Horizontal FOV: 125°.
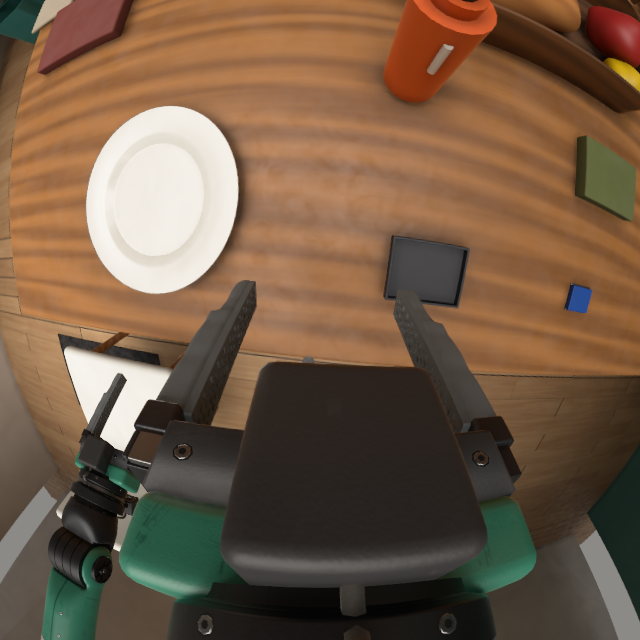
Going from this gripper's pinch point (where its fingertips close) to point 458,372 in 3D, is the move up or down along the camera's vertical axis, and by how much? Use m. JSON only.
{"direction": "down", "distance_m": 0.032}

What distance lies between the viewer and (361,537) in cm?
2.5

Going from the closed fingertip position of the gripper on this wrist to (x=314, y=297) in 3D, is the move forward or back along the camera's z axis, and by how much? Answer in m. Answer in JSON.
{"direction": "forward", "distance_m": 0.202}

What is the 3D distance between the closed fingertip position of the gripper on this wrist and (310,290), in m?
0.20

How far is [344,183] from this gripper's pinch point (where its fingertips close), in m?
0.21

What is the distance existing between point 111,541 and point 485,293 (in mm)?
548

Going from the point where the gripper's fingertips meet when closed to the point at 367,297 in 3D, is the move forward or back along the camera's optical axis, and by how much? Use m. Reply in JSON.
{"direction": "forward", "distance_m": 0.197}

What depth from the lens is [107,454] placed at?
0.24m

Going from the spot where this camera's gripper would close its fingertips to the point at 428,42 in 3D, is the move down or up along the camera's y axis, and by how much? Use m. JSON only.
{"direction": "up", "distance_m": 0.200}

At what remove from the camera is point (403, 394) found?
4.5 cm

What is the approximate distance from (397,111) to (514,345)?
0.36 m

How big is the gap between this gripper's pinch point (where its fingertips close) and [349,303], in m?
0.20

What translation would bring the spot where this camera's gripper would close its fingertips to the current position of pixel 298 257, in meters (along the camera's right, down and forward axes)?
(-0.030, -0.064, 0.185)

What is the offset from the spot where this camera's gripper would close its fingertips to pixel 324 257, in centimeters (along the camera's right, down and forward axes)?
(0.2, -6.3, 18.3)

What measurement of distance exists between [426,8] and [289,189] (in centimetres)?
24.9

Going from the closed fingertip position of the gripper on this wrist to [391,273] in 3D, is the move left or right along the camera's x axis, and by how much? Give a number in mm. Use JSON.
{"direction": "right", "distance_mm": 81}

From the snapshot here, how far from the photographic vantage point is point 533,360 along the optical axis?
38.1cm

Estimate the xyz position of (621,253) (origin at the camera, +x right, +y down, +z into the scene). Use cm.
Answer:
(51.7, -11.4, 30.2)

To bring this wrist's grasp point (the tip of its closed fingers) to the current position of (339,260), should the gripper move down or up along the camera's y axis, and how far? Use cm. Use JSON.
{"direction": "up", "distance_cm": 5.9}

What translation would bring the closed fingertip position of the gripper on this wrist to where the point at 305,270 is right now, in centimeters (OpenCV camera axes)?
(-2.2, -4.8, 19.0)
